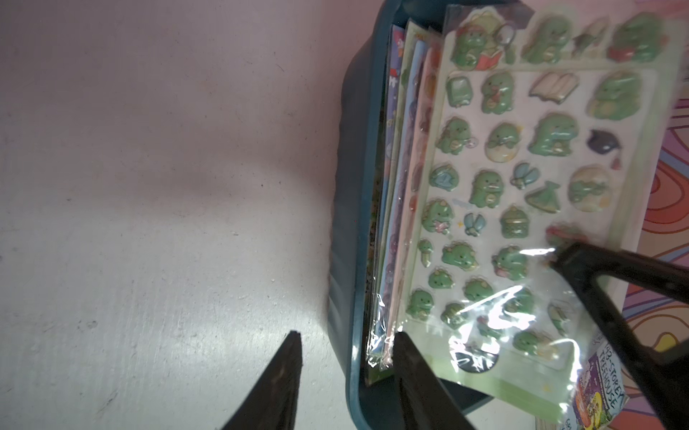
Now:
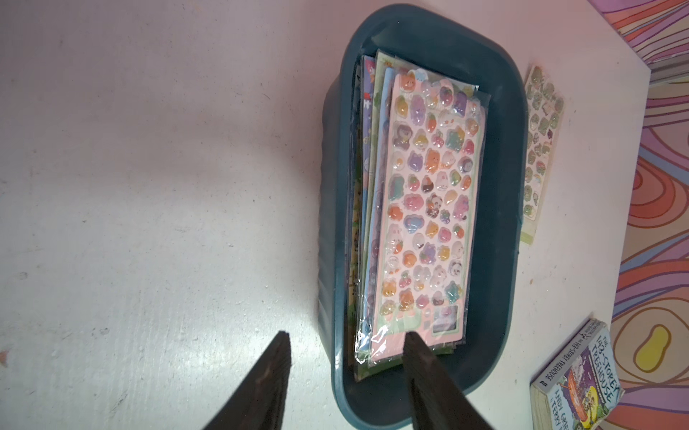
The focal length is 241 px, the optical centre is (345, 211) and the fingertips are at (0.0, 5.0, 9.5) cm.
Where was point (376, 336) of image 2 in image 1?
[389, 338]
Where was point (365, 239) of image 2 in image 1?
[383, 233]
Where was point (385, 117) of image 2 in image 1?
[413, 97]
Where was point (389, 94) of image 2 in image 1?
[418, 71]
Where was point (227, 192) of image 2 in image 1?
[232, 174]
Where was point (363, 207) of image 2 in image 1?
[383, 198]
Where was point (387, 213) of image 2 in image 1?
[408, 206]
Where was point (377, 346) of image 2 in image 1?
[390, 349]
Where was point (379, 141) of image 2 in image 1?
[405, 124]
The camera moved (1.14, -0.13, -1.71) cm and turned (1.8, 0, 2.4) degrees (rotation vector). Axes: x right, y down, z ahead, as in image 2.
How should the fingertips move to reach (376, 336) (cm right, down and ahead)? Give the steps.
In image 1: (389, 338)
Lens distortion: small
Corrected for the turn = (389, 338) rotated by (-1.8, 0, -2.4) degrees = (395, 346)
Parallax in x = 395 − 376 = 19 px
Pixels from centre = 395 − 345 = 50 px
Depth = (focal length × move right − pixels from centre × move ahead) / parallax = (241 × 1.14 − 50 × (-1.71)) / 19 = (274.74 − (-85.5)) / 19 = 360.24 / 19 = 19.0 cm
Right of the camera ≈ 2.4 cm
Down from the camera ≈ 9.2 cm
Offset = (right, down, depth) − fingertips = (2.4, 9.2, 19.0) − (0.0, 5.0, 9.5) = (2.4, 4.2, 9.5) cm
If I closed now, would that point be between the fingertips? no
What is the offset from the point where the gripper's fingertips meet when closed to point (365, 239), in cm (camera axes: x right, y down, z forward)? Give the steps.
In image 1: (383, 233)
Lens distortion: small
Corrected for the turn = (383, 233) rotated by (-1.8, 0, -2.4) degrees = (384, 239)
Parallax in x = 384 − 365 = 19 px
Pixels from centre = 384 − 345 = 39 px
Depth = (focal length × move right − pixels from centre × move ahead) / parallax = (241 × 1.14 − 39 × (-1.71)) / 19 = (274.74 − (-66.69)) / 19 = 341.43 / 19 = 18.0 cm
Right of the camera ≈ 1.5 cm
Down from the camera ≈ 1.9 cm
Offset = (right, down, depth) − fingertips = (1.5, 1.9, 18.0) − (0.0, 5.0, 9.5) = (1.5, -3.1, 8.5) cm
If I closed now, would that point be between the fingertips? no
